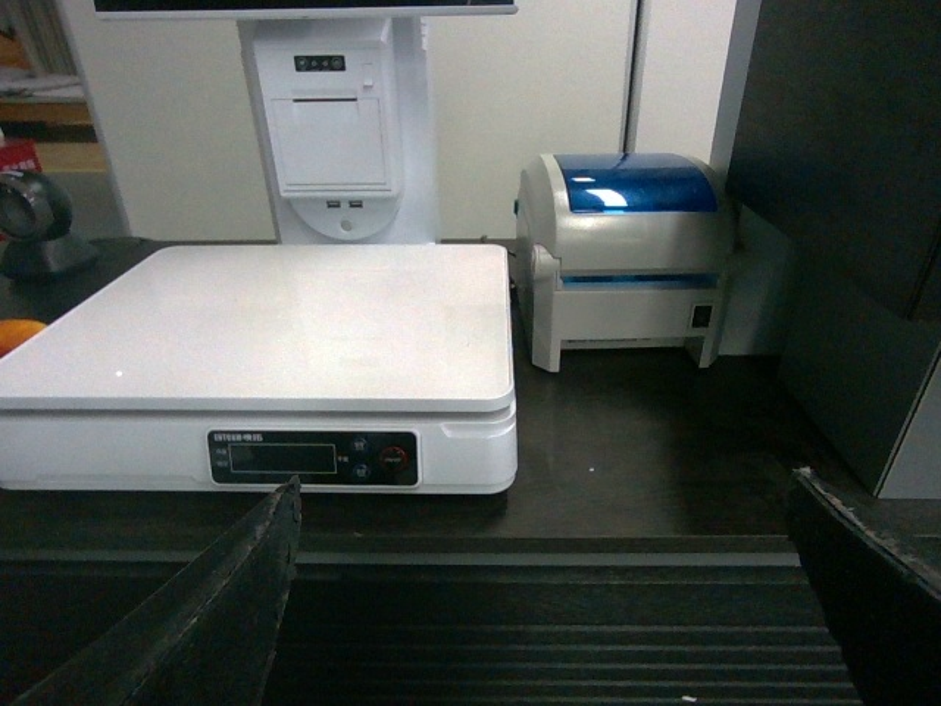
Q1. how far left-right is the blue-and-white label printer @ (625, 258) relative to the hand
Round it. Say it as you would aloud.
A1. Right by eleven centimetres

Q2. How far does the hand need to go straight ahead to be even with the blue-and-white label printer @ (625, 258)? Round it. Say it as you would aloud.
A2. Forty centimetres

